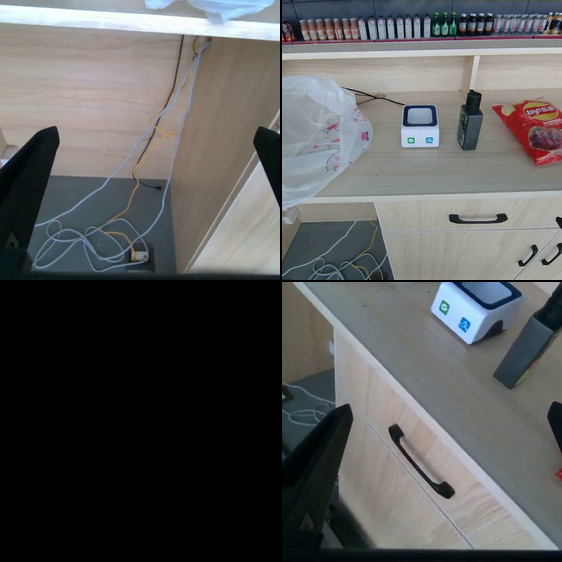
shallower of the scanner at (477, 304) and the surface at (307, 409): the scanner at (477, 304)
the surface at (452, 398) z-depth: 32.7 centimeters
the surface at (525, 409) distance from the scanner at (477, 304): 16.5 centimeters
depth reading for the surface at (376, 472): 57.2 centimeters
